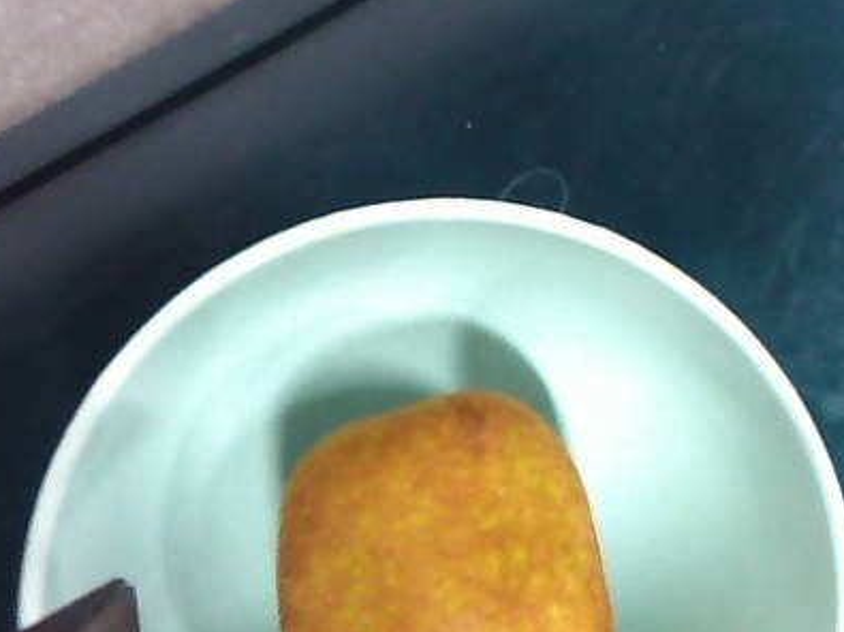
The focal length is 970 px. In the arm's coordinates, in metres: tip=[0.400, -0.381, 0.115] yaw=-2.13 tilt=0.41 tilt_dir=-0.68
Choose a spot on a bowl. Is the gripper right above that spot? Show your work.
Bowl: at (364, 312)
Going straight down, the gripper lands at: (497, 559)
Error right in the picture ≈ -0.025 m
Error up in the picture ≈ 0.045 m
Picture right, in the arm's axes = (cos(yaw), sin(yaw)) = (cos(-2.13), sin(-2.13)) = (-0.531, -0.848)
Picture up, in the arm's axes = (-sin(yaw), cos(yaw)) = (0.848, -0.531)
Move = error right * picture right + error up * picture up = -0.025 * (-0.531, -0.848) + 0.045 * (0.848, -0.531) = (0.051, -0.003) m
Target = tip + move = (0.400, -0.381) + (0.051, -0.003) = (0.451, -0.384) m
Distance to move = sqrt(0.051^2 + (-0.003)^2) = 0.051 m
Lined up (within 0.02 m)? 0.051 >= 0.02, so no
